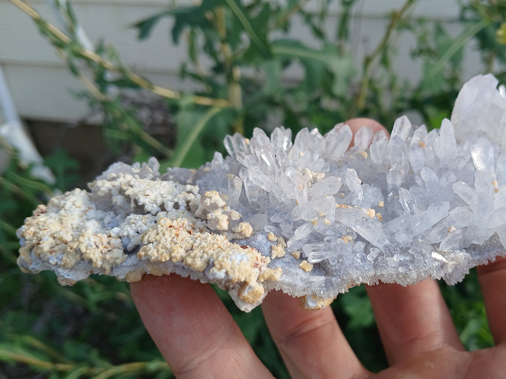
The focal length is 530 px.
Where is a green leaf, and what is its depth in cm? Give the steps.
Pixel: (319, 64)
Edge pixels: (273, 42), (350, 79)
Size in pixels = √((350 − 273)² + (79 − 42)²) = 85 px
Actual size ≈ 5.0 cm
Depth = focal length × actual size ÷ size in pixels = 530 × 5.0 ÷ 85 = 31.2 cm
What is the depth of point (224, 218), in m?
0.187
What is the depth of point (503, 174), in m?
0.197
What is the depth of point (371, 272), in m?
0.187
